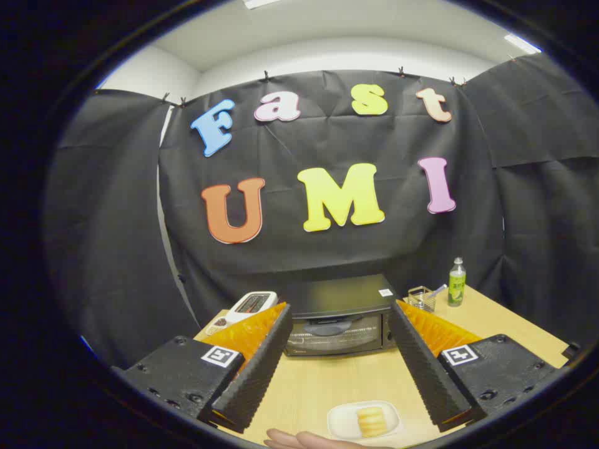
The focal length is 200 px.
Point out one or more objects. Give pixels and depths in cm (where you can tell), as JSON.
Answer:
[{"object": "green bottle", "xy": [457, 282], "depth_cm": 49.0}, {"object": "white toaster", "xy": [253, 304], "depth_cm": 57.0}, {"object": "black toaster oven", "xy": [337, 318], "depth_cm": 39.1}, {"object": "small white plate", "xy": [343, 419]}, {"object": "small wire basket", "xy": [422, 297]}]

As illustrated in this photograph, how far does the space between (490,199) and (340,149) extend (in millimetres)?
845

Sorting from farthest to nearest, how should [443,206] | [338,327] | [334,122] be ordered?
[334,122], [443,206], [338,327]

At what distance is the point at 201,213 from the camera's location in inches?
35.71

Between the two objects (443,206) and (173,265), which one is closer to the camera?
(443,206)

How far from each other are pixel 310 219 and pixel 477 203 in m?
0.850

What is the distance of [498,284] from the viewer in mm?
677

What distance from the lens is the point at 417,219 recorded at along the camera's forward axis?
77.9cm

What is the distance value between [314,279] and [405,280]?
39.9cm

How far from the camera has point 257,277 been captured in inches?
33.36

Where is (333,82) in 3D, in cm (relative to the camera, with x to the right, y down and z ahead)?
(13.4, -95.6, 89.8)

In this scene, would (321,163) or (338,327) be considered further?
(321,163)

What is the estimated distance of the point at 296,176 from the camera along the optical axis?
0.886 meters

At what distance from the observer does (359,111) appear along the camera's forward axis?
0.873m

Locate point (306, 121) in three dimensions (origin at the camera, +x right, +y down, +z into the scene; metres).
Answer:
(0.006, -0.585, 0.896)

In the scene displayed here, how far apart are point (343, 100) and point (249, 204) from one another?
0.780m

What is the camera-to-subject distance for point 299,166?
88.9 cm

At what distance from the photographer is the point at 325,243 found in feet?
2.713
